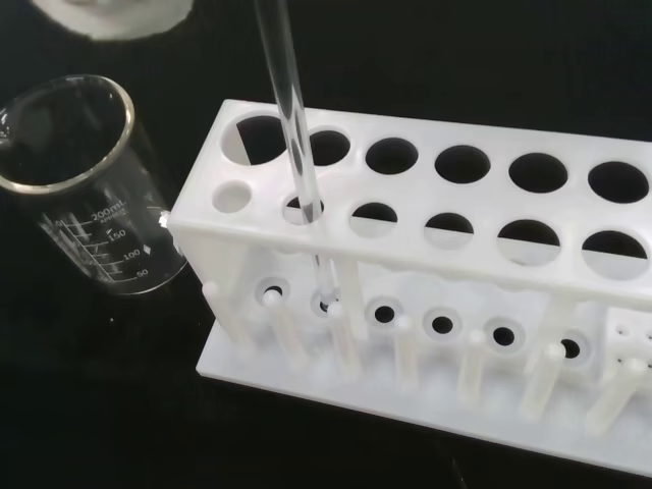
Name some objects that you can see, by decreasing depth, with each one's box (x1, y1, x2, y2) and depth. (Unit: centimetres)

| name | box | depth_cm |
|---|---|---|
| glass beaker | [0, 75, 186, 294] | 31.1 |
| white object | [202, 281, 256, 354] | 28.3 |
| white object | [328, 303, 362, 379] | 26.9 |
| white object | [263, 290, 308, 368] | 26.2 |
| white object | [458, 330, 487, 406] | 25.6 |
| white test tube rack | [168, 101, 652, 477] | 25.2 |
| white object | [394, 315, 419, 390] | 24.8 |
| white object | [521, 343, 565, 420] | 24.1 |
| white object | [586, 359, 648, 434] | 23.4 |

